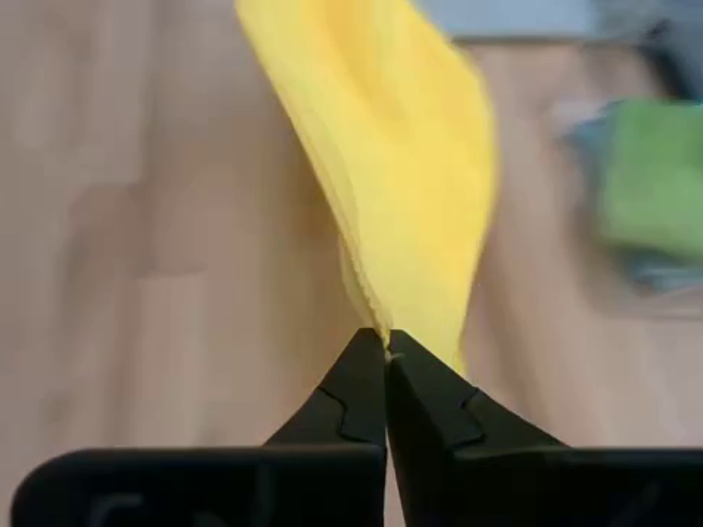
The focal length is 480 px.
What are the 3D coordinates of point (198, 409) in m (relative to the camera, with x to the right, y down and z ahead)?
(-0.096, 0.092, 0.297)

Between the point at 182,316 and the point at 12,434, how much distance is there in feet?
0.38

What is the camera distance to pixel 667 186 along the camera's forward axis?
386 mm

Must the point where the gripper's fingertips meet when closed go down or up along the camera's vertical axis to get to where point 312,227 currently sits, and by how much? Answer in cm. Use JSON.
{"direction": "up", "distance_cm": 4.7}

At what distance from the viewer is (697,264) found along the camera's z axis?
369 millimetres

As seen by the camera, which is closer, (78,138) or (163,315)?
(163,315)

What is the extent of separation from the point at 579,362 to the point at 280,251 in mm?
239

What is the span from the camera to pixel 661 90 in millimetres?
512

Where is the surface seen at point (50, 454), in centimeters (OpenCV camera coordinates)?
(-17.5, 11.1, 27.3)

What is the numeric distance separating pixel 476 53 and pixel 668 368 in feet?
1.12

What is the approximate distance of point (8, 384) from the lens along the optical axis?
285 millimetres

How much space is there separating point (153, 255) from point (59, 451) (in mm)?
134

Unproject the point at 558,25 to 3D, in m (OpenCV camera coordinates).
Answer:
(0.227, -0.260, 0.519)

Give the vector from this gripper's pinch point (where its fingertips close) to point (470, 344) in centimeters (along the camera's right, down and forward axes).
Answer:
(7.7, 4.0, 23.9)

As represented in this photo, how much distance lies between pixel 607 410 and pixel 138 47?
0.48 m

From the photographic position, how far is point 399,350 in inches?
3.68

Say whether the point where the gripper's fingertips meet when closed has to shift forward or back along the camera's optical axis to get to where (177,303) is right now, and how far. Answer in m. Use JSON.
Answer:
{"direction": "forward", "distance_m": 0.215}

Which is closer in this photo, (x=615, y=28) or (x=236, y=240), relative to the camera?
(x=236, y=240)

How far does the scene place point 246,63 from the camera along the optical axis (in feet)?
1.40

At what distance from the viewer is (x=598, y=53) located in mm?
519

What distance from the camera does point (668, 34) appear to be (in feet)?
1.72

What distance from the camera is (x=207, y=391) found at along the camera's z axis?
0.992 ft

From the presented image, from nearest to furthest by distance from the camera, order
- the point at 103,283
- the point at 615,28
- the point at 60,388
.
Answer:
the point at 60,388
the point at 103,283
the point at 615,28

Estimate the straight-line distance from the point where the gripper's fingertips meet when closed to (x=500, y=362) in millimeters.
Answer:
261

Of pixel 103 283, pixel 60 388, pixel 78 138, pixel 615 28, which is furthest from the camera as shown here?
pixel 615 28

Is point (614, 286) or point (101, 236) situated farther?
point (614, 286)

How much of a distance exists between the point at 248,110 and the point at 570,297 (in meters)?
0.31
